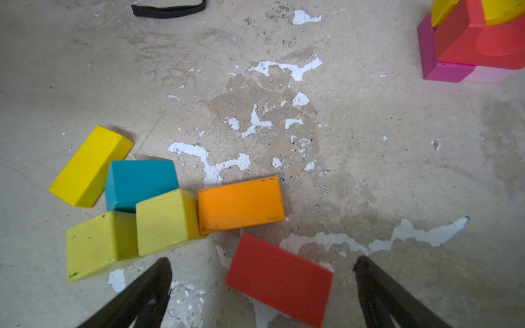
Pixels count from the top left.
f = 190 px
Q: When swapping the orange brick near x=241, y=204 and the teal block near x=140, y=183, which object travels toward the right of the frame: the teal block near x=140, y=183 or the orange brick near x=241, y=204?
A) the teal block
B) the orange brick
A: A
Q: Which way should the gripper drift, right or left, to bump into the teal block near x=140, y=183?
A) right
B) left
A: B
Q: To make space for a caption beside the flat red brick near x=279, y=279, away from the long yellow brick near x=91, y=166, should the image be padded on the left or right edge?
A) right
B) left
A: A
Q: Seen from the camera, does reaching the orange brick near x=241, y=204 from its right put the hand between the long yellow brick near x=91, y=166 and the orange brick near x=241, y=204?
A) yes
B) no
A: B
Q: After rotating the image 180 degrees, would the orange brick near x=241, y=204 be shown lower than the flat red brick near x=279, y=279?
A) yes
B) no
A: A
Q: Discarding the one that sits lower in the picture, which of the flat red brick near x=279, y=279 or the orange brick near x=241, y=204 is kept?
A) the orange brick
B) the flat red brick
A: A
